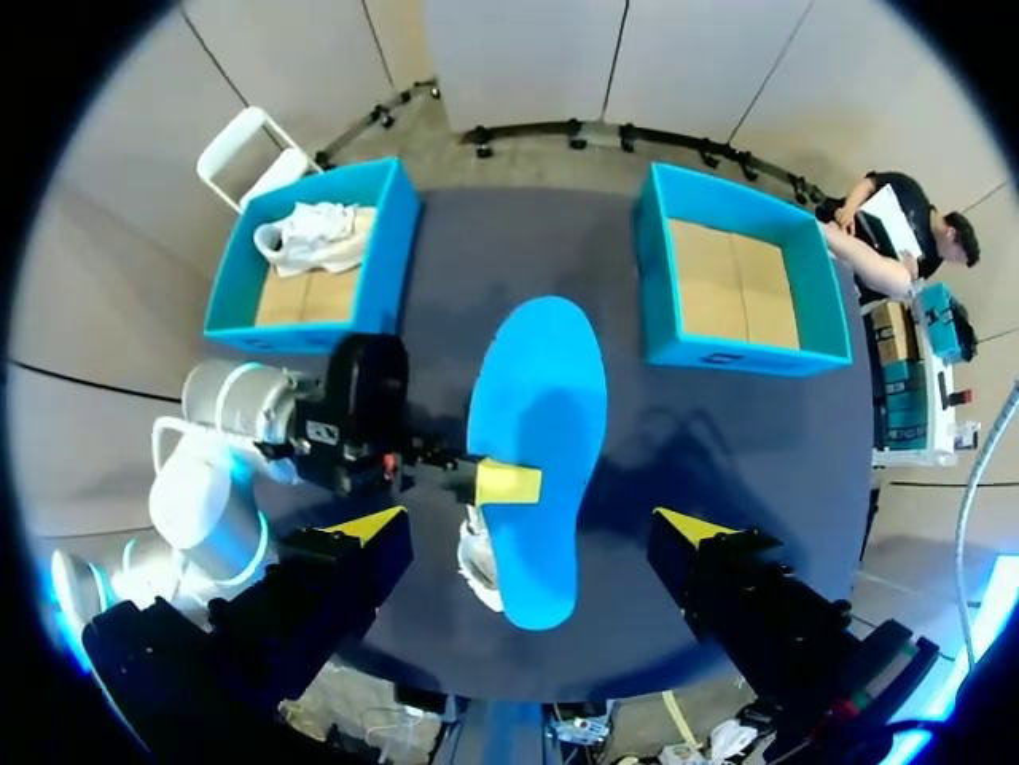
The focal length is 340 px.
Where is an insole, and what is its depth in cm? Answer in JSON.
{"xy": [538, 402], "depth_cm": 21.3}
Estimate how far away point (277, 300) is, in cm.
52.6
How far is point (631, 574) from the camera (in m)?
0.471
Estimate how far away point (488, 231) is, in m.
0.543
